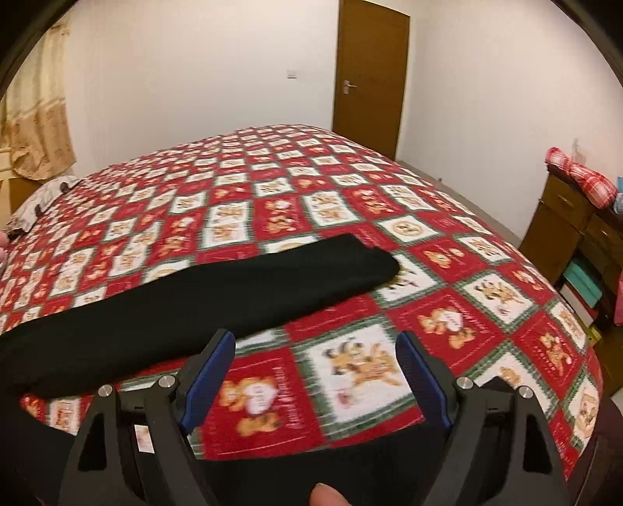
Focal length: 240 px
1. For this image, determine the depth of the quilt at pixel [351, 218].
~16.3 inches
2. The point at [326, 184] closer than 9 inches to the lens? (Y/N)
N
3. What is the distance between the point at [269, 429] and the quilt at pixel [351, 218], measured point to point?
~13.8 inches
